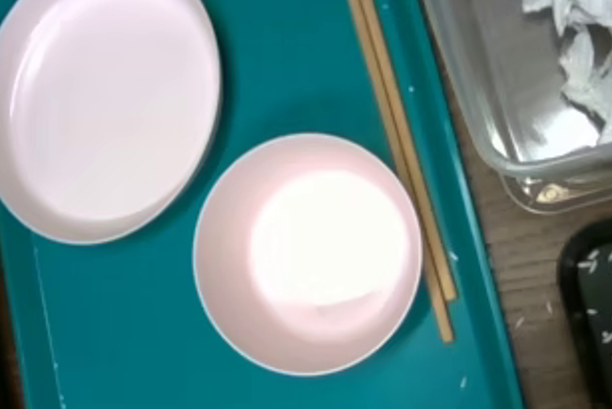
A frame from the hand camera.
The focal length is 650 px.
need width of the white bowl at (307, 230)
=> 12.3 centimeters
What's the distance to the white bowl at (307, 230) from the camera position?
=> 36.6 centimeters
